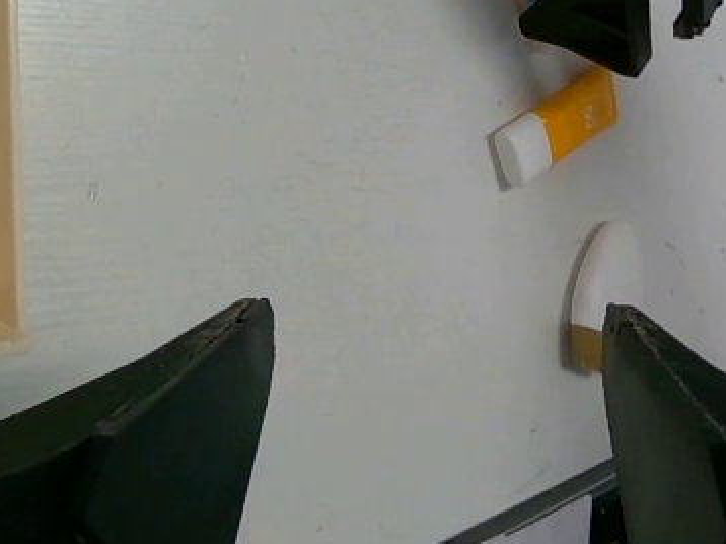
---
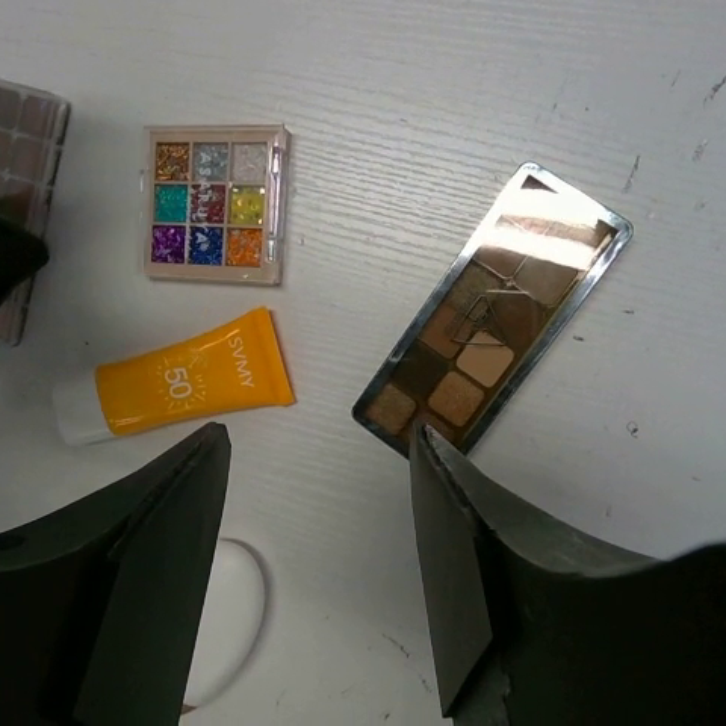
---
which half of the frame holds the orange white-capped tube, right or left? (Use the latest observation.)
left
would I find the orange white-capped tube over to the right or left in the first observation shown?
right
